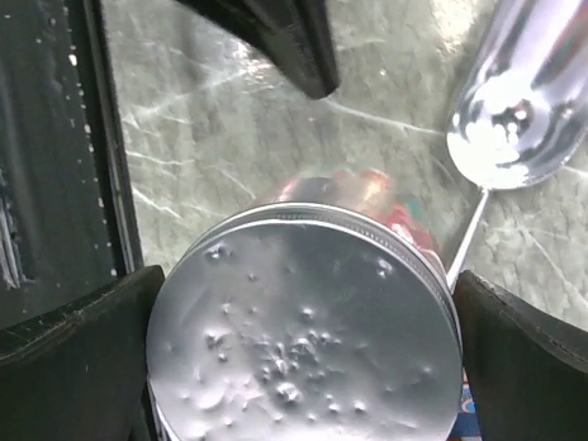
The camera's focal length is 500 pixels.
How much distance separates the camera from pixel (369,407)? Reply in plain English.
Looks like 4.9 inches.
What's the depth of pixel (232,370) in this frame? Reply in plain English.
The camera is 5.1 inches from pixel (232,370).
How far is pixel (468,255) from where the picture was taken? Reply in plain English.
I'd say 10.2 inches.
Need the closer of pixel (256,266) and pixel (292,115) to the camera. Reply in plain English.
Pixel (256,266) is closer.
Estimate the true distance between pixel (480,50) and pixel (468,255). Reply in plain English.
About 4.2 inches apart.
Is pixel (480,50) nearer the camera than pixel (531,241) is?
Yes
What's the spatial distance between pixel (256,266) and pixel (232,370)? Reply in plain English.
Roughly 1.1 inches.
